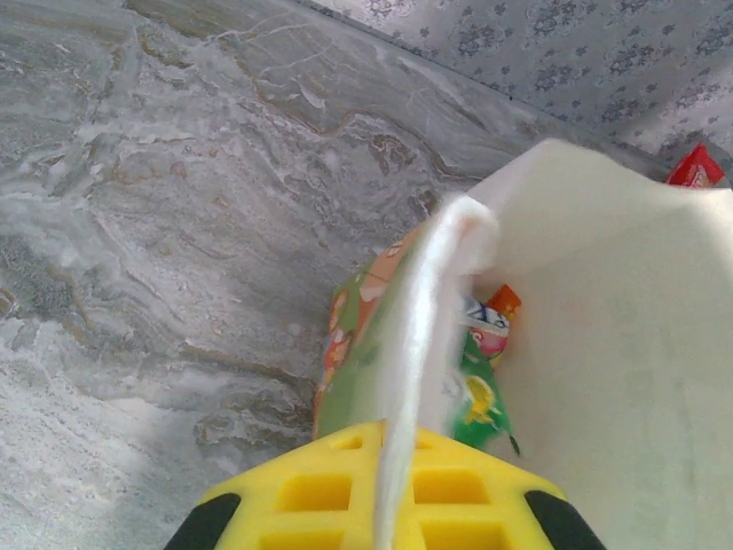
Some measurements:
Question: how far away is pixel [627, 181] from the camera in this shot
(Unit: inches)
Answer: I'd say 8.7 in.

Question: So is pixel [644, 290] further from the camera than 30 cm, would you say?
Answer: nope

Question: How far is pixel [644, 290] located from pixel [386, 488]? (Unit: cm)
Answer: About 24.5 cm.

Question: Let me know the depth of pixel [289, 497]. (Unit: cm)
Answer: I'd say 6.9 cm.

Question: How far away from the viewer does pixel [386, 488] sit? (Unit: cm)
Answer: 6.3 cm, roughly.

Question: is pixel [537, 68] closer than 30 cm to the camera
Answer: nope

